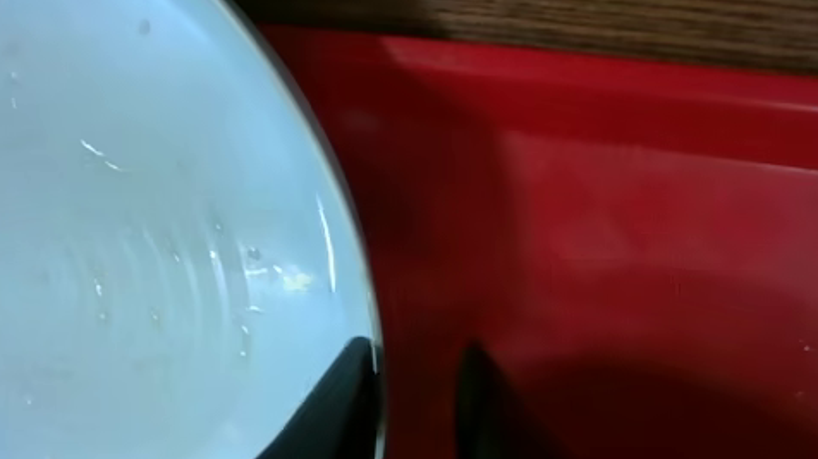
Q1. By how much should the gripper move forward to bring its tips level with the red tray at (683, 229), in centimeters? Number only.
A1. 2.0

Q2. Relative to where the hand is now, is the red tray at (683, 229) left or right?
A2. right

